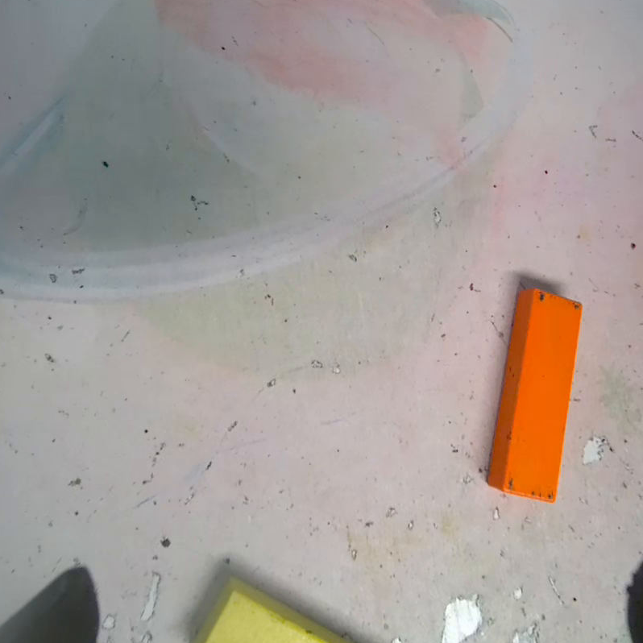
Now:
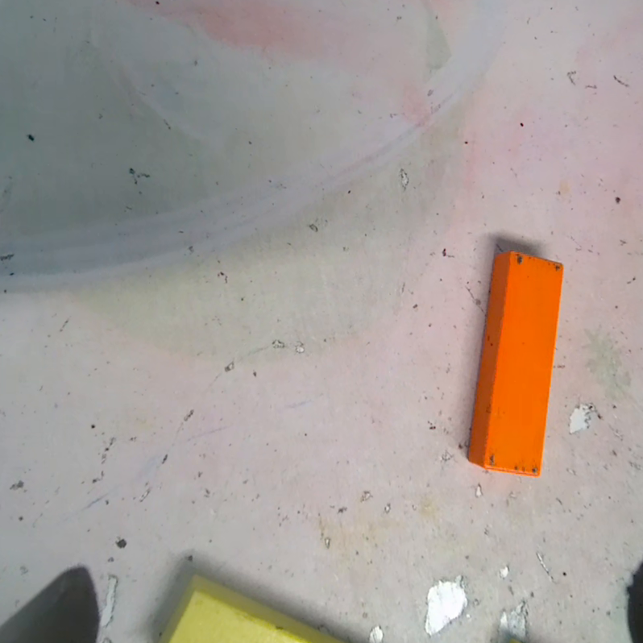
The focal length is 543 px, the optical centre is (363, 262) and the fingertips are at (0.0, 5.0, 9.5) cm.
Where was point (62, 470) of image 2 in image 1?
[116, 471]
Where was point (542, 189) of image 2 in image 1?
[563, 233]
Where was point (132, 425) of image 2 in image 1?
[181, 432]
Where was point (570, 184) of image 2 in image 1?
[589, 229]
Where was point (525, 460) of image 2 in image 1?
[542, 486]
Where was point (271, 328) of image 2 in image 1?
[311, 349]
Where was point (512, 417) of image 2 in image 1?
[531, 445]
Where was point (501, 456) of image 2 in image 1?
[519, 481]
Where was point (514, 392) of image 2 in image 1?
[532, 421]
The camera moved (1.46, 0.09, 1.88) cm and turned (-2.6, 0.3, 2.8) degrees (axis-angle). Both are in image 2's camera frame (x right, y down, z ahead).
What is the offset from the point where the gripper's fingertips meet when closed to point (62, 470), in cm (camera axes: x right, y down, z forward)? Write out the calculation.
In image 1: (116, 471)
Lens distortion: small
Without the rotation = (116, 471) rotated by (2.6, -0.3, -2.8) degrees = (126, 455)
Disparity in x = 126 - 62 = 64 px
Pixels from centre = 126 - 363 = -237 px
Depth = (focal length * move right - pixels from centre * move ahead) / disparity = (543 * 1.46 - (-237) * 1.88) / 64 = (792.78 - (-445.56)) / 64 = 1238.34 / 64 = 19.3 cm
Right of the camera: about -10.6 cm
Down from the camera: about 6.9 cm
From the fingertips = (right, down, depth) - fingertips = (-10.6, 6.9, 19.3) - (0.0, 5.0, 9.5) = (-10.6, 1.9, 9.8) cm
Is that point where the fingertips would close? no
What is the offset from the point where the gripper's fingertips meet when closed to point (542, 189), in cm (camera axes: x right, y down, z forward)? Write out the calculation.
In image 1: (563, 233)
Lens distortion: small
Without the rotation = (563, 233) rotated by (2.6, -0.3, -2.8) degrees = (558, 199)
Disparity in x = 558 - 542 = 16 px
Pixels from centre = 558 - 363 = 195 px
Depth = (focal length * move right - pixels from centre * move ahead) / disparity = (543 * 1.46 - 195 * 1.88) / 16 = (792.78 - 366.6) / 16 = 426.18 / 16 = 26.6 cm
Right of the camera: about 8.8 cm
Down from the camera: about -3.3 cm
From the fingertips = (right, down, depth) - fingertips = (8.8, -3.3, 26.6) - (0.0, 5.0, 9.5) = (8.8, -8.3, 17.1) cm
Is that point where the fingertips would close? no
